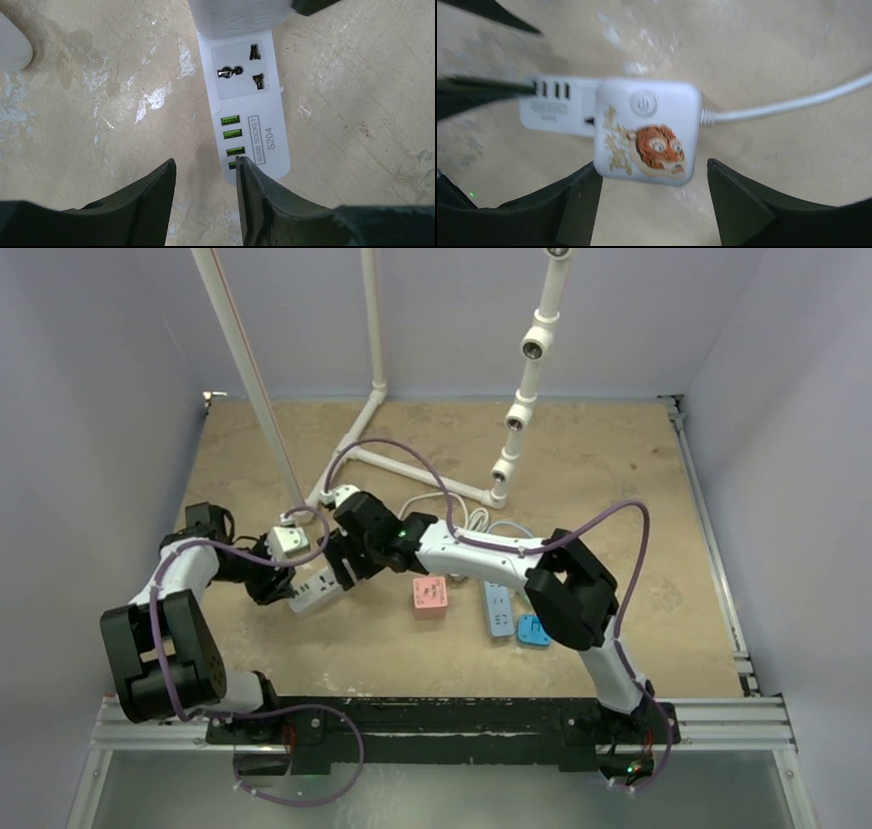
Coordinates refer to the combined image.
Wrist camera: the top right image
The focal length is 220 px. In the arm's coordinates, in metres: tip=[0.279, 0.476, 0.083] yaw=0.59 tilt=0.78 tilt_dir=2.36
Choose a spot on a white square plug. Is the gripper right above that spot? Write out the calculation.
White square plug: at (647, 133)
Spot straight below the gripper: (655, 165)
Gap right in the image ~ 0.002 m
Gap up in the image ~ 0.024 m
Image right, in the arm's axes = (cos(yaw), sin(yaw)) = (cos(0.59), sin(0.59)) = (0.831, 0.556)
Image up, in the arm's axes = (-sin(yaw), cos(yaw)) = (-0.556, 0.831)
Move = gap right * image right + gap up * image up = 0.002 * (0.831, 0.556) + 0.024 * (-0.556, 0.831) = (-0.012, 0.021) m
Target = tip + move = (0.279, 0.476) + (-0.012, 0.021) = (0.267, 0.497) m
Length of the move = sqrt((-0.012)**2 + 0.021**2) = 0.024 m
Lined up (within 0.02 m)? 0.024 >= 0.02, so no
